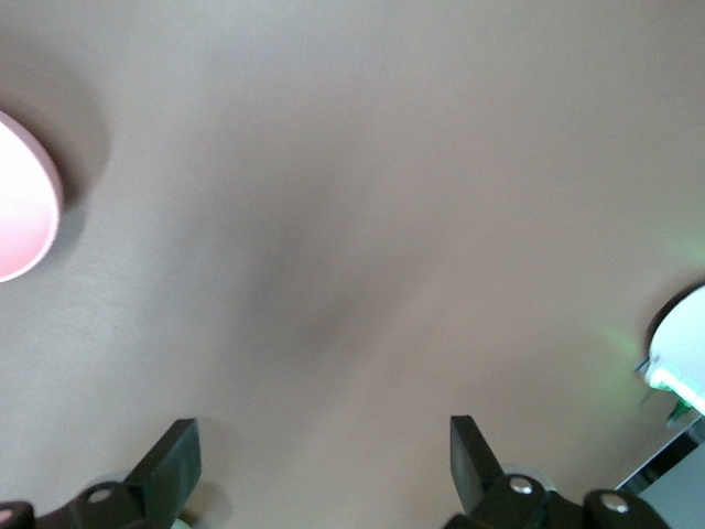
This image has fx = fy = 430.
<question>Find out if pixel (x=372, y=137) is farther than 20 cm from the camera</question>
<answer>yes</answer>
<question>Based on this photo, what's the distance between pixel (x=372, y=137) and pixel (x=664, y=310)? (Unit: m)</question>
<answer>approx 0.426 m</answer>
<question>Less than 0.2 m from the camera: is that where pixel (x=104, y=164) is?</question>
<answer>no</answer>
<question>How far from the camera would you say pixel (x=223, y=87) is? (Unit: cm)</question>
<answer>That's 31.7 cm.</answer>
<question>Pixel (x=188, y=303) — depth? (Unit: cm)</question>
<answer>Roughly 39.8 cm.</answer>
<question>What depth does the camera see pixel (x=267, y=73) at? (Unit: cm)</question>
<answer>Its depth is about 31.7 cm.</answer>
